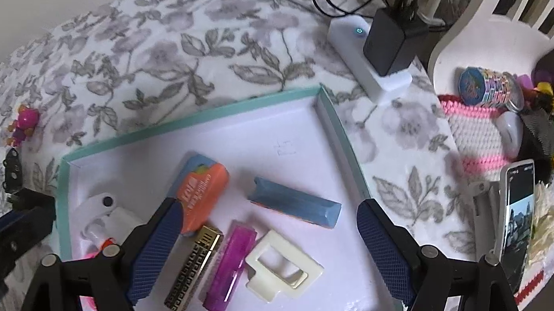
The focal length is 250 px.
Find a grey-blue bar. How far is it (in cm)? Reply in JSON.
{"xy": [295, 203], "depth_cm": 16.8}
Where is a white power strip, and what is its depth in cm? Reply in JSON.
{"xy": [355, 52], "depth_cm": 25.1}
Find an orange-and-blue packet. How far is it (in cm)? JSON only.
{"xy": [201, 196], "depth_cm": 19.0}
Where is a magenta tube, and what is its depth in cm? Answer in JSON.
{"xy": [230, 266], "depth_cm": 17.5}
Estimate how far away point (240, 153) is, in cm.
23.0
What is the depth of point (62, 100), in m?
0.274
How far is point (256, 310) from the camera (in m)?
0.167
